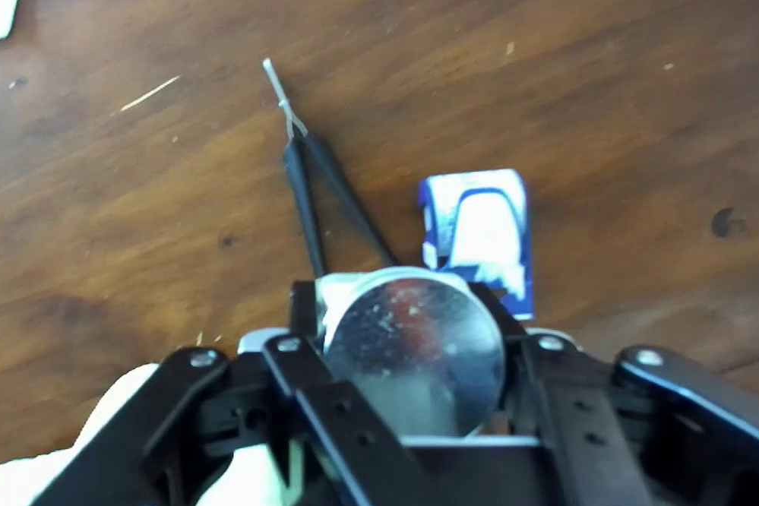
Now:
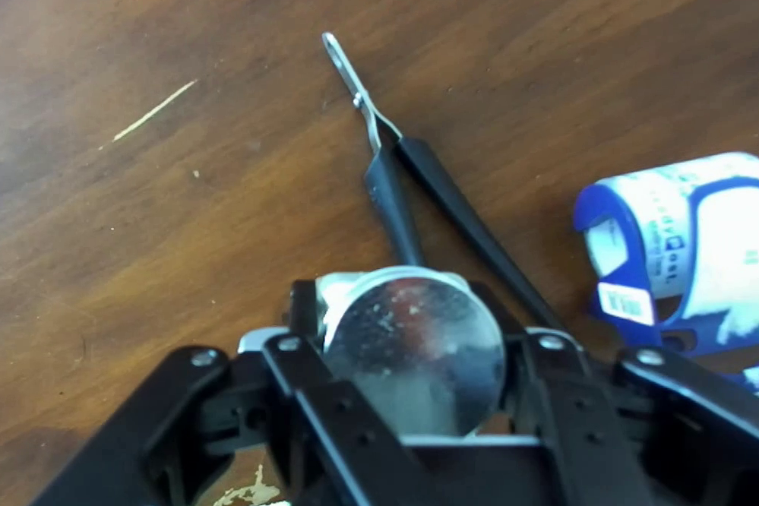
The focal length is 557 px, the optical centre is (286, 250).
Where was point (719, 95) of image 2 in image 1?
[523, 128]
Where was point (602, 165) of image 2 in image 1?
[442, 165]
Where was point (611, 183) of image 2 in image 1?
[433, 179]
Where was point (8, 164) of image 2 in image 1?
[50, 118]
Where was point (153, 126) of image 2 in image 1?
[149, 104]
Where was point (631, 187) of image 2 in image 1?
[436, 185]
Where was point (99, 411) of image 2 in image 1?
[98, 287]
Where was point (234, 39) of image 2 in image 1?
[207, 51]
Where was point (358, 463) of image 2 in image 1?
on the gripper
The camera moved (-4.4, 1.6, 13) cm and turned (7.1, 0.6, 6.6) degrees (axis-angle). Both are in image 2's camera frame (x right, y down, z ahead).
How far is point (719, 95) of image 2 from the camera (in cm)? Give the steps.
Same point in image 1: (523, 128)
Lens distortion: small
Corrected for the turn = (523, 128) rotated by (-7.1, -0.6, -6.6) degrees = (500, 174)
Shift in x = 500 - 719 = -219 px
Pixels from centre = 500 - 286 = 214 px
Depth = (focal length * move right - pixels from centre * move ahead) / shift = (557 * (-4.4) - 214 * 13) / (-219) = (-2450.8 - 2782) / (-219) = -5232.8 / (-219) = 23.9 cm
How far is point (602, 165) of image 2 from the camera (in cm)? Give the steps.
Same point in image 1: (442, 165)
Lens distortion: small
Corrected for the turn = (442, 165) rotated by (-7.1, -0.6, -6.6) degrees = (427, 218)
Shift in x = 427 - 602 = -175 px
Pixels from centre = 427 - 286 = 141 px
Depth = (focal length * move right - pixels from centre * move ahead) / shift = (557 * (-4.4) - 141 * 13) / (-175) = (-2450.8 - 1833) / (-175) = -4283.8 / (-175) = 24.5 cm
